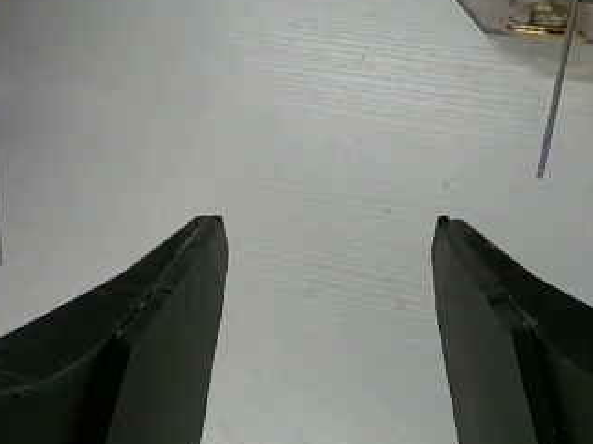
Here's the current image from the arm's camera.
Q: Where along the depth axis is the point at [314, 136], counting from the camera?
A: 42.1 cm
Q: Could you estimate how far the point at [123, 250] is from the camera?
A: 47.5 cm
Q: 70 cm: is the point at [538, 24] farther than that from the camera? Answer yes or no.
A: no
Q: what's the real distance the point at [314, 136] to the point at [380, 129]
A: 4.1 cm
